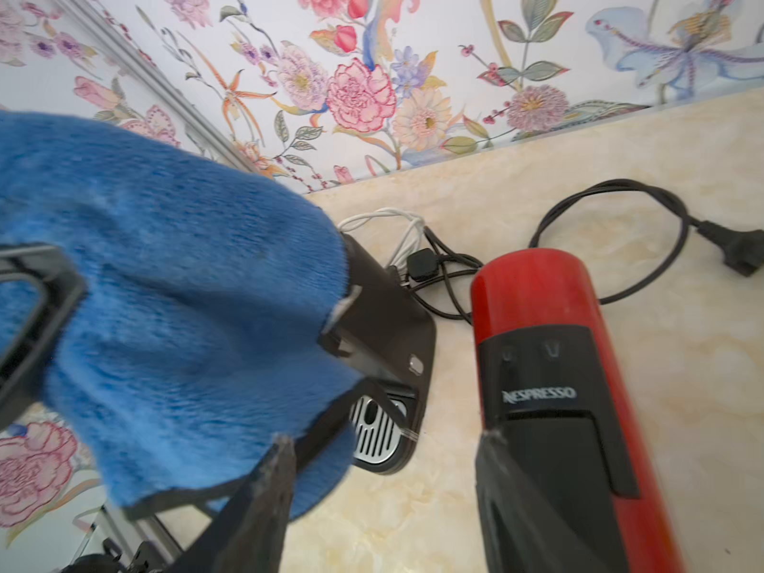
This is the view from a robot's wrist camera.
Prompt: Which half of the picture (right or left) would you mask so that the part of the cloth at column 159, row 297 disappears?
Response: Left

Prompt: Was the camera aimed too far left to have the cloth at column 159, row 297 centred?
Response: No

Prompt: If the red coffee machine at column 541, row 318 slid sideways at a constant speed, which way, right or left, would get it out of the photo later?
Response: Left

